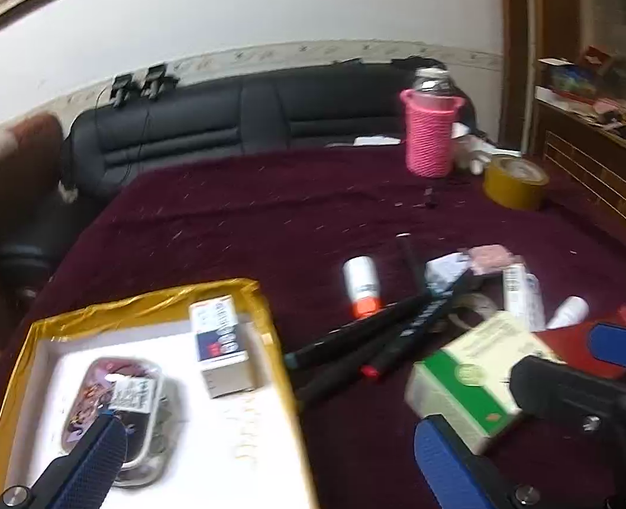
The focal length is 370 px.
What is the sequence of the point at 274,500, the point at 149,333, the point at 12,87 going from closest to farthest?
the point at 274,500 < the point at 149,333 < the point at 12,87

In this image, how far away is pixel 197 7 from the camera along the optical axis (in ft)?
4.347

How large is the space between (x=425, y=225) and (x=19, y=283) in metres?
1.323

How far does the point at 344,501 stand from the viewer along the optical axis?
18.5 centimetres

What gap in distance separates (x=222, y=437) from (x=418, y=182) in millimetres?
488

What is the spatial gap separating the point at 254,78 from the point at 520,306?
1.451 m

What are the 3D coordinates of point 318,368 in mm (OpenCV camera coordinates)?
(5, 88, 274)

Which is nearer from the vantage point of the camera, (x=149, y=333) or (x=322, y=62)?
(x=149, y=333)

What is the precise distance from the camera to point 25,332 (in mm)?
308

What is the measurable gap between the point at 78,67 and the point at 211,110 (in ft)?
2.552

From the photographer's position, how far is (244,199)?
53.9 cm

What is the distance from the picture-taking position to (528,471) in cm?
18.8

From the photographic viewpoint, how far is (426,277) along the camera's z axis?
34.6 centimetres

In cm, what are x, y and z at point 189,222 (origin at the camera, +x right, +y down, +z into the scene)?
(-17.2, -4.8, 49.4)

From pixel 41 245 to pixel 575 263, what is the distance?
1.420 meters

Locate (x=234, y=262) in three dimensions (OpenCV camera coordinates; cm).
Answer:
(-8.9, 0.9, 40.4)

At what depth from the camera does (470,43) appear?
5.062ft

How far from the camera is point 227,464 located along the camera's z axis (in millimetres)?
203

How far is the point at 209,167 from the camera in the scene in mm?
681

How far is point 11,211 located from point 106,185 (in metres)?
0.429

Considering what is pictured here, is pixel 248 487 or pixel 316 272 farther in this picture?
pixel 316 272

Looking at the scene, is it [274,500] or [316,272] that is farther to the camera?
[316,272]

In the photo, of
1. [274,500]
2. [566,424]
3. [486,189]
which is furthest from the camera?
[486,189]
